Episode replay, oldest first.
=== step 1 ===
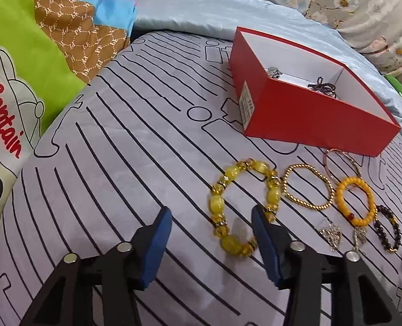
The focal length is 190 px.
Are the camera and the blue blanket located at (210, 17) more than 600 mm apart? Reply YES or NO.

NO

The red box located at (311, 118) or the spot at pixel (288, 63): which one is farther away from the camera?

spot at pixel (288, 63)

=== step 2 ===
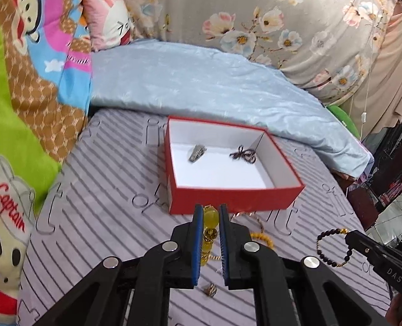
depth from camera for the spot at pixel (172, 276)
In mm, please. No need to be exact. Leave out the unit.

62

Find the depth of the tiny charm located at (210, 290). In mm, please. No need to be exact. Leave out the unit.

209

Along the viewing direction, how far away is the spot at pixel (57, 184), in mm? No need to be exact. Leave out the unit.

259

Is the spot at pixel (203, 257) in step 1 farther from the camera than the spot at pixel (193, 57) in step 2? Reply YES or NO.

NO

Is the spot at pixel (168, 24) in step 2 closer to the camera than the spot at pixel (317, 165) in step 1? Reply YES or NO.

NO

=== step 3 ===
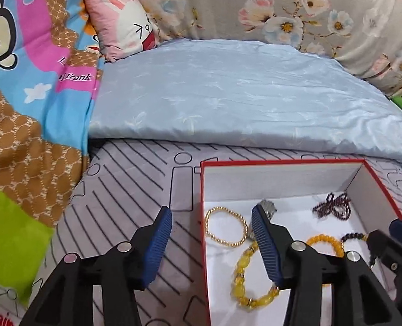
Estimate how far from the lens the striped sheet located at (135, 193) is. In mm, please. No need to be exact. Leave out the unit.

239

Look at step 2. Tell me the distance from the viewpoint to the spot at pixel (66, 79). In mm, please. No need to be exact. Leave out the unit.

388

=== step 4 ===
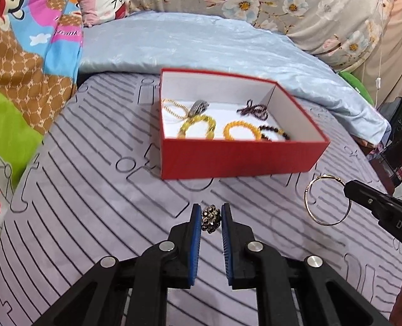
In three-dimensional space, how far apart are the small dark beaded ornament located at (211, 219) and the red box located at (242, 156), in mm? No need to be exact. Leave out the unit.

108

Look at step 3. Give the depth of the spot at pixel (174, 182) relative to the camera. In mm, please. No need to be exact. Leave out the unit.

256

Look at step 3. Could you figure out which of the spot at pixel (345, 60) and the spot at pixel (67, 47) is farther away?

spot at pixel (345, 60)

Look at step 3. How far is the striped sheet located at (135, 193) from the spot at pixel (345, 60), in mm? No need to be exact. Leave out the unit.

1220

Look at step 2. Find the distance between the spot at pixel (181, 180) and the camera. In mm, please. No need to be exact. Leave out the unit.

340

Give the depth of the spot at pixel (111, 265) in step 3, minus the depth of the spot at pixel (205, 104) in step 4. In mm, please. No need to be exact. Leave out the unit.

-266

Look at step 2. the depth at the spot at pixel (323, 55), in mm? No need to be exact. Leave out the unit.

975

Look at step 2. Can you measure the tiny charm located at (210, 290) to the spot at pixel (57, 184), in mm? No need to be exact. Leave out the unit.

286

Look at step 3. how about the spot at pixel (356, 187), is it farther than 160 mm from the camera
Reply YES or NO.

YES

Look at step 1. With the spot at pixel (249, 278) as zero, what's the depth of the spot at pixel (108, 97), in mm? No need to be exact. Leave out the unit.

78

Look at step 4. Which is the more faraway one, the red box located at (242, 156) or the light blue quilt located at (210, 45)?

light blue quilt

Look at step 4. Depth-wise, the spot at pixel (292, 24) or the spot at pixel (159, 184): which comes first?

spot at pixel (159, 184)

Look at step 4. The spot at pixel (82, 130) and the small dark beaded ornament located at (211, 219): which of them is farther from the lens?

spot at pixel (82, 130)

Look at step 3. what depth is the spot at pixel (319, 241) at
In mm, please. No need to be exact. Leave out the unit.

184

